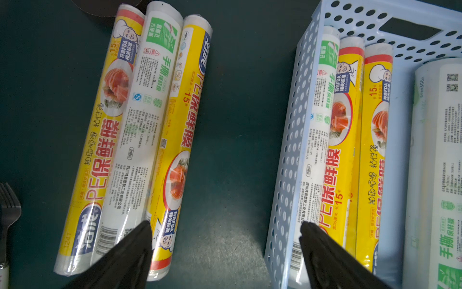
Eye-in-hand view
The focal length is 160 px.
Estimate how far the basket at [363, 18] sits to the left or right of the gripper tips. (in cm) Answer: Just about 15.7 cm right.
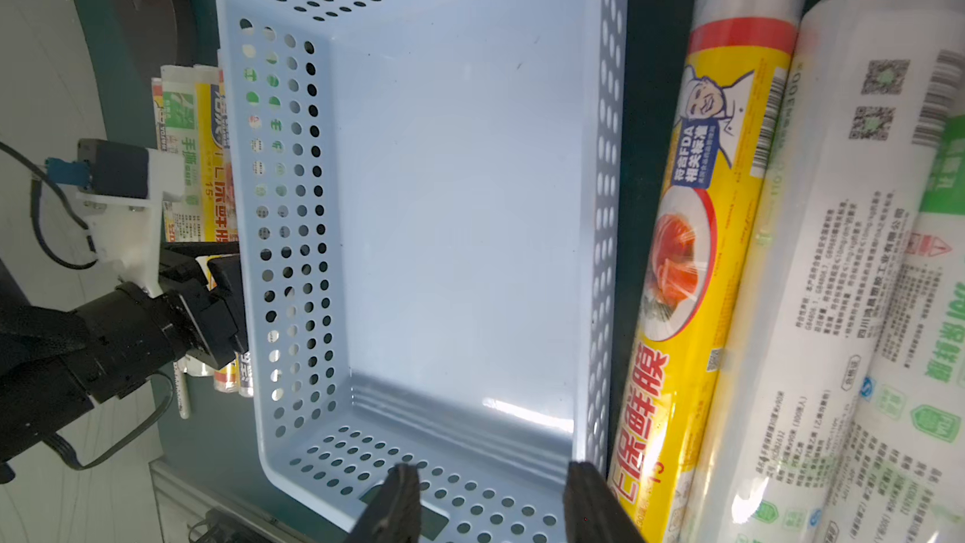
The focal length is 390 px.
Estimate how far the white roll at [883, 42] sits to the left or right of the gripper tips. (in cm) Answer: Just about 13.2 cm right.
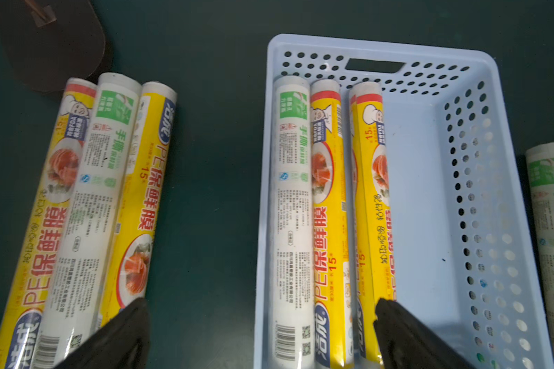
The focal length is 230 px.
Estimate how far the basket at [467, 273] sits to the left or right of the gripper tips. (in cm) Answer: Just about 23.0 cm right.
